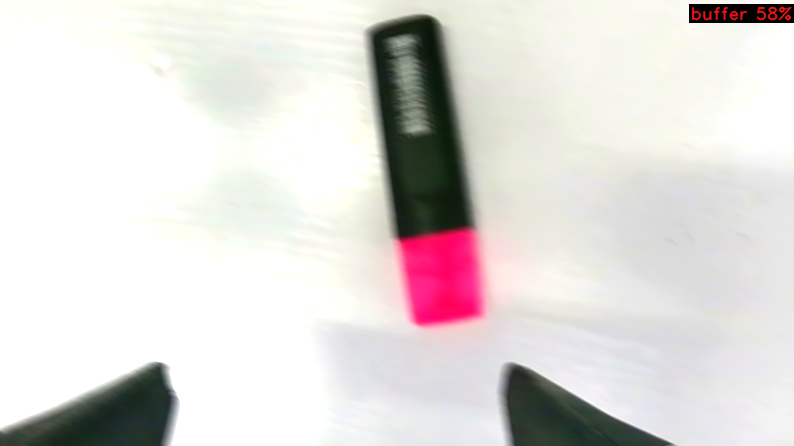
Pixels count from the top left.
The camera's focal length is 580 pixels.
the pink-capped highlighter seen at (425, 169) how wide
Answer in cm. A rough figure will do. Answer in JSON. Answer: {"value_cm": 3}
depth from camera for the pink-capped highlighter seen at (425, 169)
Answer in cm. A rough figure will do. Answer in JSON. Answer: {"value_cm": 20}
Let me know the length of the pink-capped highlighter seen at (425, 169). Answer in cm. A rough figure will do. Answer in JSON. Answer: {"value_cm": 10}
